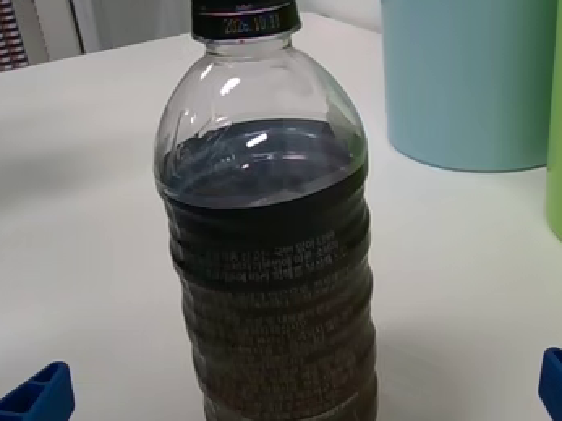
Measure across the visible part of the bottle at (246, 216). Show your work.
Actual span ≈ 6.3 cm
Edge pixels: (169, 220), (368, 212)
Apparent span = √((368 − 169)² + (220 − 212)²) = 199 px
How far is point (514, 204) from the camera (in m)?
0.404
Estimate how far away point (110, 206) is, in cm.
45.0
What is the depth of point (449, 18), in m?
0.402
